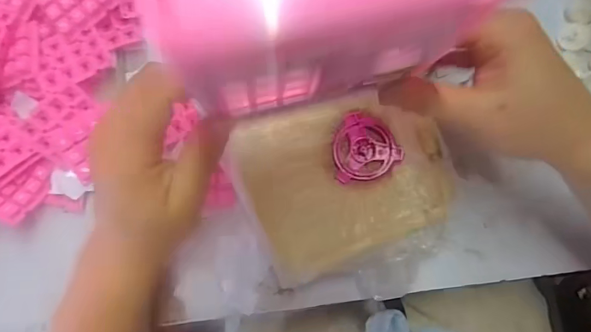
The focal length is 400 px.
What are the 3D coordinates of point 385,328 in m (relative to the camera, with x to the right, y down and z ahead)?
(0.071, 0.128, 0.312)

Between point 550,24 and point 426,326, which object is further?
point 426,326

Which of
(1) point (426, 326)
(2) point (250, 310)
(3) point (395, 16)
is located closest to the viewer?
(3) point (395, 16)

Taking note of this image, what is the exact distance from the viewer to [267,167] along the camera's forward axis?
31.8 centimetres

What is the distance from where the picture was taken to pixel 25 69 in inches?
12.60

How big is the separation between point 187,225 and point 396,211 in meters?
0.164

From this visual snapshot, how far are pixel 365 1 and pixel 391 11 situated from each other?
0.037 ft

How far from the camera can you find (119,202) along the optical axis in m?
0.219

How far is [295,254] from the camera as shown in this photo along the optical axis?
1.010 feet

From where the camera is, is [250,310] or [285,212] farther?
[250,310]

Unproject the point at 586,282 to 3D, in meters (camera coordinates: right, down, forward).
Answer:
(0.404, 0.161, 0.552)

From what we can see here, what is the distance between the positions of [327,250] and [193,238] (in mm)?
123

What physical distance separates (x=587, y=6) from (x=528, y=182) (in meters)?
0.157

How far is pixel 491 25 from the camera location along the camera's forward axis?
0.703 feet

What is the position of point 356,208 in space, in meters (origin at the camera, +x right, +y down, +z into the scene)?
(0.049, 0.034, 0.317)

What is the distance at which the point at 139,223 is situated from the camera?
8.89 inches

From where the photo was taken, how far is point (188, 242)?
1.154ft

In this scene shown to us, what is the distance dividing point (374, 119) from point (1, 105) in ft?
1.035

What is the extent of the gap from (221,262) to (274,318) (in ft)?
0.349

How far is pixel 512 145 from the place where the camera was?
22.9cm

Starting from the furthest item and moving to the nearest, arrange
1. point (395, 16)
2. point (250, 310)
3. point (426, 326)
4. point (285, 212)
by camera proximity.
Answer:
point (426, 326)
point (250, 310)
point (285, 212)
point (395, 16)

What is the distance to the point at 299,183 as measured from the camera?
1.047ft
